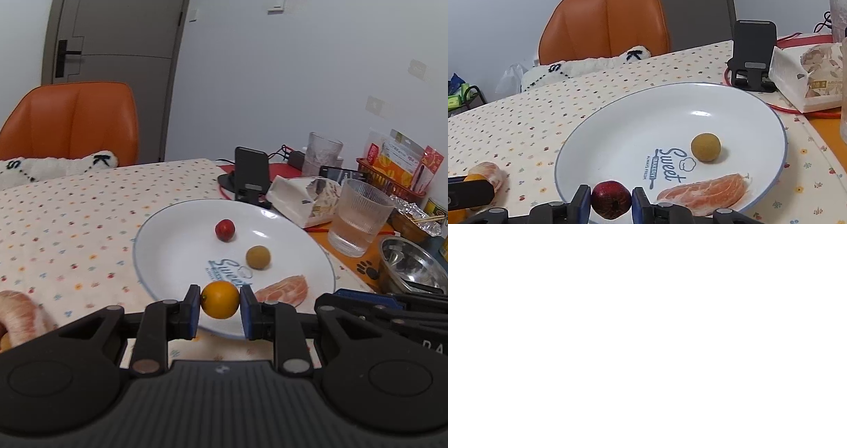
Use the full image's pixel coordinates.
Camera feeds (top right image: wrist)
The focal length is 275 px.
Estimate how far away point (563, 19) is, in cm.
86.1
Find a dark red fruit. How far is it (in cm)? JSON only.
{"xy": [611, 199], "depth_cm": 12.8}
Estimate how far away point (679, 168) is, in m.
0.245
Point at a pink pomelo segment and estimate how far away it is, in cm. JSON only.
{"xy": [704, 193], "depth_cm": 18.0}
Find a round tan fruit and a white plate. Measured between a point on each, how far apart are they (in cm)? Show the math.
Round tan fruit: pixel (705, 147), depth ≈ 23.5 cm
White plate: pixel (605, 126), depth ≈ 30.2 cm
Difference across the image ≈ 9.3 cm
Depth difference = 30.2 - 23.5 = 6.7 cm
Total distance = sqrt(difference across the image^2 + depth difference^2) = sqrt(9.3^2 + 6.7^2) = 11.5 cm
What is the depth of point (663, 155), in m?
0.267
